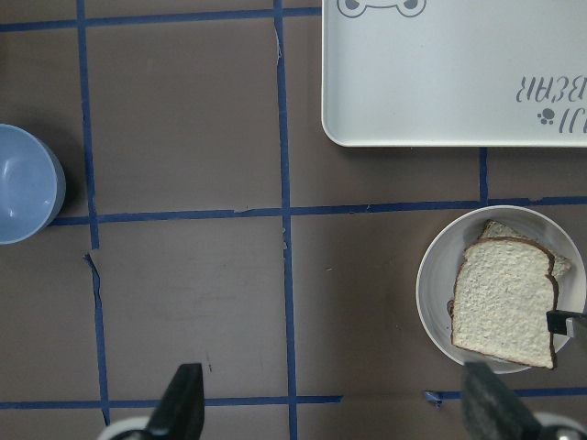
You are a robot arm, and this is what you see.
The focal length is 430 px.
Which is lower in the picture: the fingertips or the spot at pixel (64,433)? The spot at pixel (64,433)
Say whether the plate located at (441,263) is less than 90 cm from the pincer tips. Yes
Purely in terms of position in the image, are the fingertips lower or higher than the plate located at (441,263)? Lower
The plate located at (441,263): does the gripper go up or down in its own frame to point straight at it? Down
